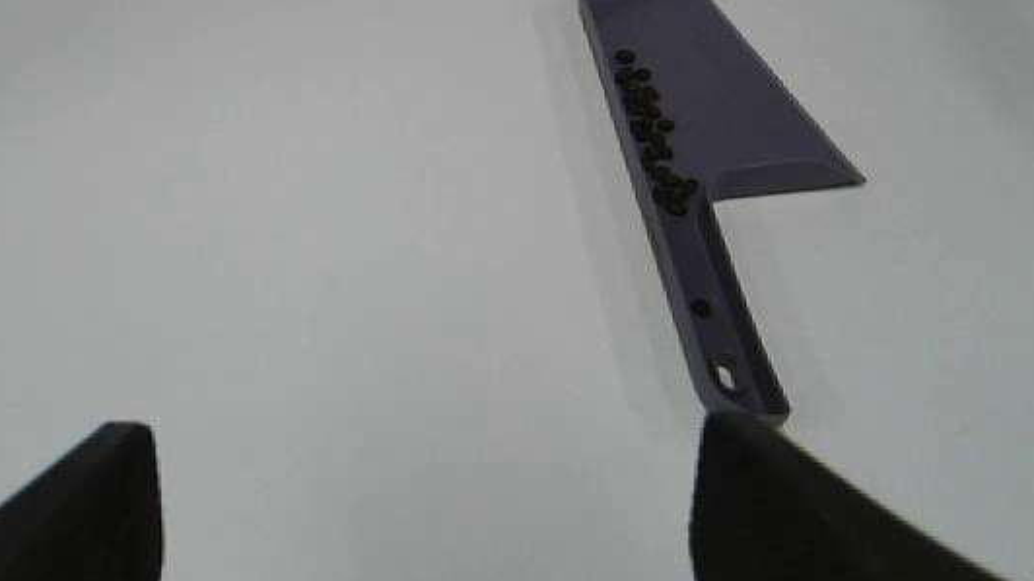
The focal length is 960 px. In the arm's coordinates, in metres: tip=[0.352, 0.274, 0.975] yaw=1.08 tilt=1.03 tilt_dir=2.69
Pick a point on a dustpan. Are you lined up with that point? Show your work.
Dustpan: at (718, 102)
Spot straight below the gripper: below the image
Error right in the image ≈ 0.148 m
Error up in the image ≈ 0.323 m
Image right, in the arm's axes = (cos(yaw), sin(yaw)) = (cos(1.08), sin(1.08)) = (0.471, 0.882)
Image up, in the arm's axes = (-sin(yaw), cos(yaw)) = (-0.882, 0.471)
Move = error right × image right + error up × image up = 0.148 × (0.471, 0.882) + 0.323 × (-0.882, 0.471) = (-0.215, 0.283) m
New position = tip + move = (0.352, 0.274) + (-0.215, 0.283) = (0.137, 0.557) m
Length of the move = √((-0.215)² + 0.283²) = 0.355 m
Lined up (within 0.02 m)? 0.355 ≥ 0.02, so no
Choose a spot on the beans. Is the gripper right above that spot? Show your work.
Beans: at (654, 133)
Spot straight below the gripper: below the image
Error right in the image ≈ 0.111 m
Error up in the image ≈ 0.300 m
Image right, in the arm's axes = (cos(yaw), sin(yaw)) = (cos(1.08), sin(1.08)) = (0.471, 0.882)
Image up, in the arm's axes = (-sin(yaw), cos(yaw)) = (-0.882, 0.471)
Move = error right × image right + error up × image up = 0.111 × (0.471, 0.882) + 0.300 × (-0.882, 0.471) = (-0.212, 0.239) m
New position = tip + move = (0.352, 0.274) + (-0.212, 0.239) = (0.140, 0.513) m
Length of the move = √((-0.212)² + 0.239²) = 0.319 m
Lined up (within 0.02 m)? 0.319 ≥ 0.02, so no
